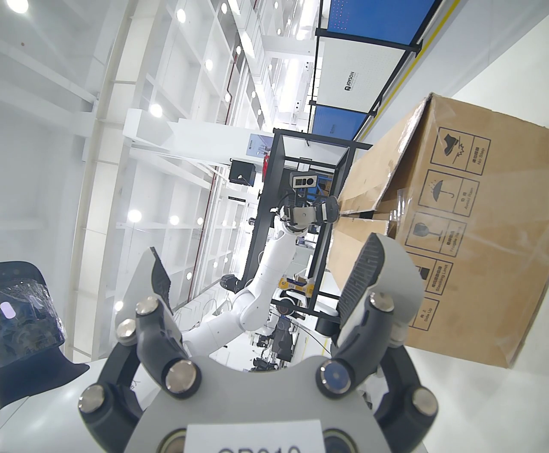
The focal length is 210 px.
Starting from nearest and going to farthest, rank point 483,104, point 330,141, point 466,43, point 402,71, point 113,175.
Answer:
1. point 483,104
2. point 330,141
3. point 466,43
4. point 402,71
5. point 113,175

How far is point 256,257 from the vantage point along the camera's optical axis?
1050 mm

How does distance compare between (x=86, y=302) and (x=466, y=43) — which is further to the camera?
(x=86, y=302)

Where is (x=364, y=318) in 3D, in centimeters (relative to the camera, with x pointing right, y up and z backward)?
(3.2, -3.1, -6.9)

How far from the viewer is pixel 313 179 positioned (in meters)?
0.570

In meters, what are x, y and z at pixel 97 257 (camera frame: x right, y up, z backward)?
(-2.564, -0.460, -3.034)

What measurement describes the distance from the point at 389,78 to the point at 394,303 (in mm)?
3471

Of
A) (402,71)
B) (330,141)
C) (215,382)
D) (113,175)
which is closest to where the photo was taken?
(215,382)

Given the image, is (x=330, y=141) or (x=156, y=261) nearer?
(x=156, y=261)

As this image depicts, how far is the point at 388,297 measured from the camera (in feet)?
0.240

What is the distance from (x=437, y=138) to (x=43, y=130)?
12.833 ft

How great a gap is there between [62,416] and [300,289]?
2.654ft

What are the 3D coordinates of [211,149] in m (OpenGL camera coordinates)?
(-1.053, 1.383, -3.741)

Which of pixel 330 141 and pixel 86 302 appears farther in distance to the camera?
pixel 86 302

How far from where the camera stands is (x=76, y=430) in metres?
0.263

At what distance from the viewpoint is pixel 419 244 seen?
19.0 centimetres

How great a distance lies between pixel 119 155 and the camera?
3009 mm

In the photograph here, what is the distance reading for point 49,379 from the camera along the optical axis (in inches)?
12.41

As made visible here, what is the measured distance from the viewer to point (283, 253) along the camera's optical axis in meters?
0.638

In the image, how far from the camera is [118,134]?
3.008 meters

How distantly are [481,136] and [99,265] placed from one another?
3.993 metres

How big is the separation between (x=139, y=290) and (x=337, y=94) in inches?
147.99

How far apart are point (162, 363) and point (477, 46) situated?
219.7 centimetres
